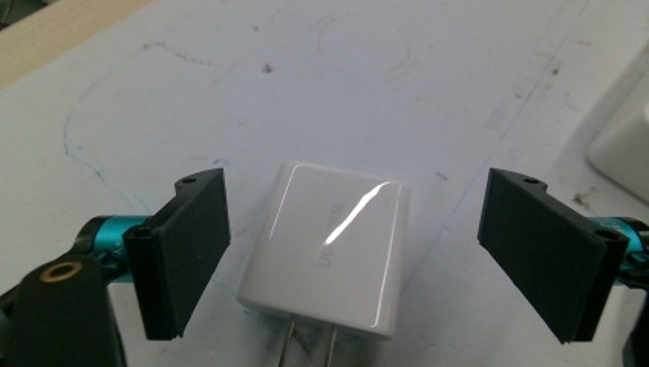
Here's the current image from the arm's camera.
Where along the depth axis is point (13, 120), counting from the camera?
It's roughly 15.9 cm from the lens.
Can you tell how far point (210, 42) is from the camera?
Looks like 18.3 cm.
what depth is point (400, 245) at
Depth: 10.6 cm.
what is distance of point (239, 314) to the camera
11.8 cm or so.
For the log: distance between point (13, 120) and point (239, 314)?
I'd say 14.8 cm.
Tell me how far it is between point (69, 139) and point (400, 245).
I'd say 15.6 cm.
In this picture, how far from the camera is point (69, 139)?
15.3 cm from the camera.
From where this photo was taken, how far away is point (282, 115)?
The camera is 15.9 cm from point (282, 115).
